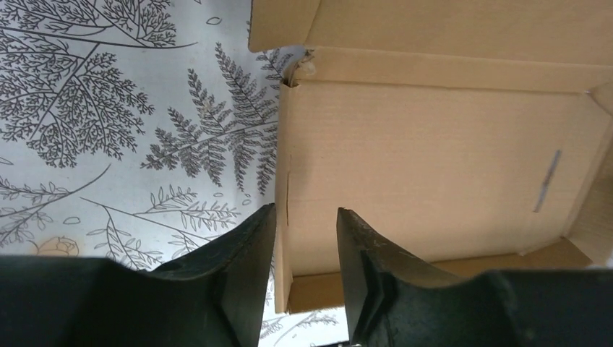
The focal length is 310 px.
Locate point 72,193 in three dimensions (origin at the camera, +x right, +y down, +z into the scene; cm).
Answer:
(-11.4, 0.8, 14.9)

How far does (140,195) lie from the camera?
0.523ft

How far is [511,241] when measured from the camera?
245 millimetres

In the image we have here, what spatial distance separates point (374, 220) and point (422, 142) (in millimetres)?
59

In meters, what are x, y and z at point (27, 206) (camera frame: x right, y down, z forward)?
(-0.132, 0.014, 0.144)

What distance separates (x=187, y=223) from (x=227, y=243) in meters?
0.087

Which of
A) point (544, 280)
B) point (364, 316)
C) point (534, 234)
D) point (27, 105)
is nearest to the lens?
point (544, 280)

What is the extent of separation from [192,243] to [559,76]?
0.774ft

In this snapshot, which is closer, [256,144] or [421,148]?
[256,144]

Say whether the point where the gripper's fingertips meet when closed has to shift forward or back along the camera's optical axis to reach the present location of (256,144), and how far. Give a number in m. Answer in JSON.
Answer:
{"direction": "forward", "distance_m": 0.021}

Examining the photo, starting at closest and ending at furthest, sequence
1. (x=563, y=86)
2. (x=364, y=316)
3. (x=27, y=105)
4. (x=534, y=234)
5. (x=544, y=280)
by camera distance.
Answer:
1. (x=544, y=280)
2. (x=364, y=316)
3. (x=27, y=105)
4. (x=563, y=86)
5. (x=534, y=234)

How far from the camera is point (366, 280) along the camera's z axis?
2.91 inches

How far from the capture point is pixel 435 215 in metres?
0.218

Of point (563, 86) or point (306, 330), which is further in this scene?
point (306, 330)

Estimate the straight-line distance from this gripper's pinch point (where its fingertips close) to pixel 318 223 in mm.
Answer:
51

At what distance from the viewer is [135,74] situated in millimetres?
139

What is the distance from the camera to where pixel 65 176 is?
0.145 m

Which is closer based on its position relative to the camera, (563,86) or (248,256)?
(248,256)

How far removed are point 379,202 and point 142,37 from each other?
15.8cm

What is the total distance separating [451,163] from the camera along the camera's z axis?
205 millimetres

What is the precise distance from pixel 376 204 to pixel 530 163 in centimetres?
11.9

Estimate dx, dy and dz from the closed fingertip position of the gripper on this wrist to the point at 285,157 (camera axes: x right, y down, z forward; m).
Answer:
(-0.010, -0.030, 0.025)

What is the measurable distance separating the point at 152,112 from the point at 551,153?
0.259 meters

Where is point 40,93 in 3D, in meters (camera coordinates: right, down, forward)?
(-0.114, -0.035, 0.130)

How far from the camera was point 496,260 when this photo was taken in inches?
9.55

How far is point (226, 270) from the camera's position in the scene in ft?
0.245

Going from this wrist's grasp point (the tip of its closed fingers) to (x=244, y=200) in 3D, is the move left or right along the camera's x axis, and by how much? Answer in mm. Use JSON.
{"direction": "left", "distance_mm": 34}
